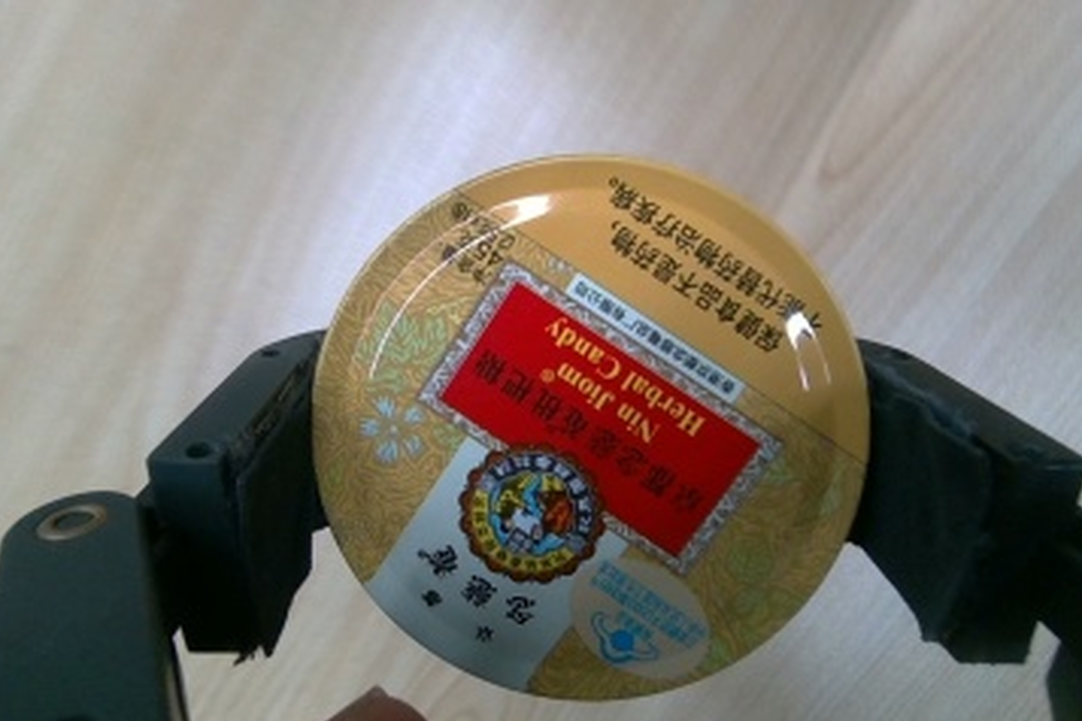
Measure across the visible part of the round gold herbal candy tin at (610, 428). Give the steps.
Physical size ≈ 6.6 cm
Edges: (313, 428), (865, 428)
Size in the image = 865 − 313 = 552 px
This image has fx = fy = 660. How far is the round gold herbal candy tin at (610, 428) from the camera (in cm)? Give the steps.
Distance = focal length × physical size / size in the image = 660 × 6.6 / 552 = 7.9 cm
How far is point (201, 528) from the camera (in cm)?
6.7
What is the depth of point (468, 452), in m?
0.077
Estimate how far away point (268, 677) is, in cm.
19.0
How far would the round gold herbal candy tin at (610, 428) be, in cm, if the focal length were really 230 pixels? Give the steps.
Distance = focal length × physical size / size in the image = 230 × 6.6 / 552 = 2.8 cm
